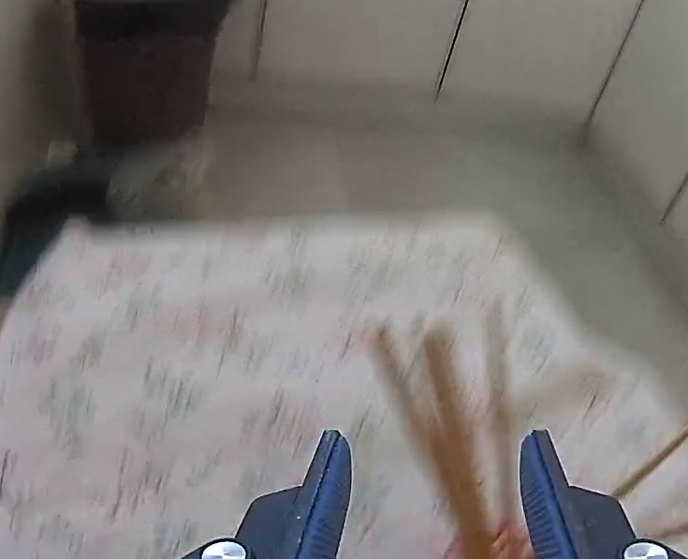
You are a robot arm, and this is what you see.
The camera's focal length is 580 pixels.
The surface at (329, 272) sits 0.52 metres from the camera.
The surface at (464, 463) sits 0.25 metres from the camera.
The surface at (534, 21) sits 1.12 metres from the camera.
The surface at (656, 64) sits 1.05 metres from the camera.
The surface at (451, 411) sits 0.23 metres from the camera.
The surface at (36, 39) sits 0.83 metres from the camera.
